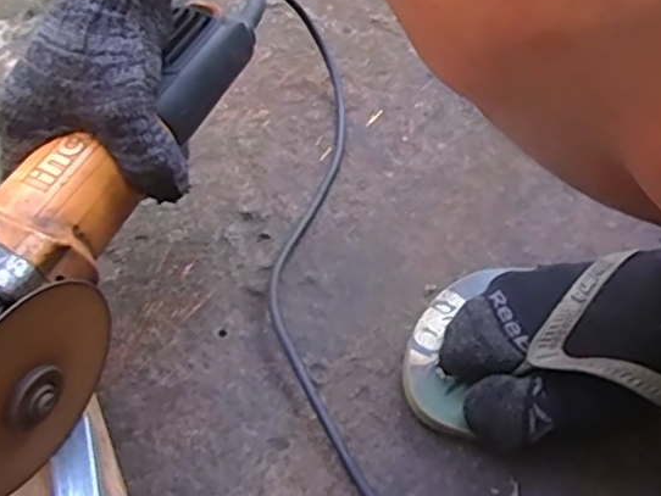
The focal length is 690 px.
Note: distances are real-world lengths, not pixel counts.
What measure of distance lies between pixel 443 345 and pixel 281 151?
192mm

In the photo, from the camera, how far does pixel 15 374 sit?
0.28m

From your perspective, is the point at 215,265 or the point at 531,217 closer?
the point at 215,265

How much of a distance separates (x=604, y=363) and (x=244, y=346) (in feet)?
0.66

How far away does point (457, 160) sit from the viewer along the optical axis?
0.52 meters

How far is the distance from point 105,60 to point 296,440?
0.735ft

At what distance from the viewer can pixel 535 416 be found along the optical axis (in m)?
0.37

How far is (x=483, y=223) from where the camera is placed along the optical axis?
48.7 cm

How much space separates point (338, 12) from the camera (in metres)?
0.61

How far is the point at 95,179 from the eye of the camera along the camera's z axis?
333 mm

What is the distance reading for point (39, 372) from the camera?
11.42 inches

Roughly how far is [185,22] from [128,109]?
92 mm

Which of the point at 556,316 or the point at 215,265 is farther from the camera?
the point at 215,265

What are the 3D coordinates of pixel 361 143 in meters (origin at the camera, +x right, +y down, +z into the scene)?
(0.023, -0.079, 0.519)

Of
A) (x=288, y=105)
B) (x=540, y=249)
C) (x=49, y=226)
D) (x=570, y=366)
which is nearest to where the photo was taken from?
(x=49, y=226)

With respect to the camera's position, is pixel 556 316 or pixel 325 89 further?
pixel 325 89

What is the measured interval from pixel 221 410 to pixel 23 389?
131mm

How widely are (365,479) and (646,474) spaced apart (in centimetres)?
15.7

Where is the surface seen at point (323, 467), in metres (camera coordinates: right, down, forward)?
(-0.004, 0.119, 0.382)

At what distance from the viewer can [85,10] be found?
1.049 ft

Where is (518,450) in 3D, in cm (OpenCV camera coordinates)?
(9.9, 10.6, 37.4)

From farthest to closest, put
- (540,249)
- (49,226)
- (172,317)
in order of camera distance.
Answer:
(540,249)
(172,317)
(49,226)

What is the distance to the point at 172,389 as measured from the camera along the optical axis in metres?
0.40
